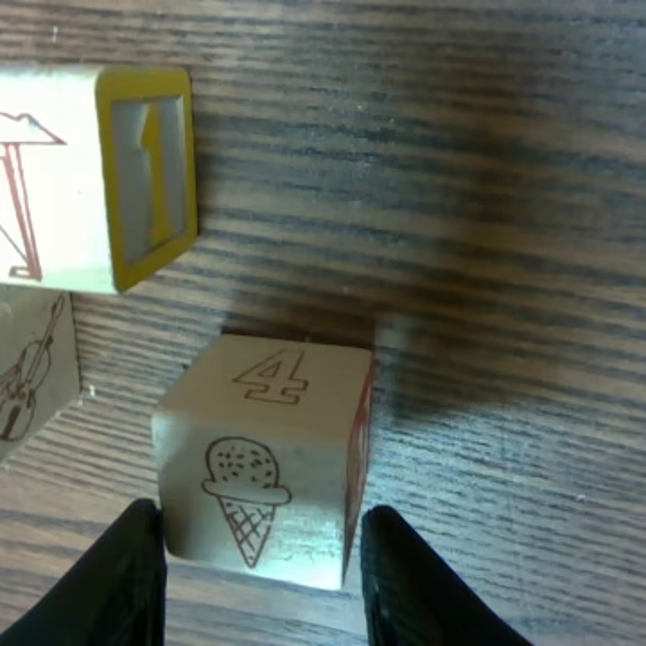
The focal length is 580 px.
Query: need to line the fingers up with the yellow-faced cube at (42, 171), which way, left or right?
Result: left
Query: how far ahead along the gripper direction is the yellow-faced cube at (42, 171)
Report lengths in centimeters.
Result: ~0.5 cm
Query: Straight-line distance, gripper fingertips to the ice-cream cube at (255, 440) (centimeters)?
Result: ~2.1 cm
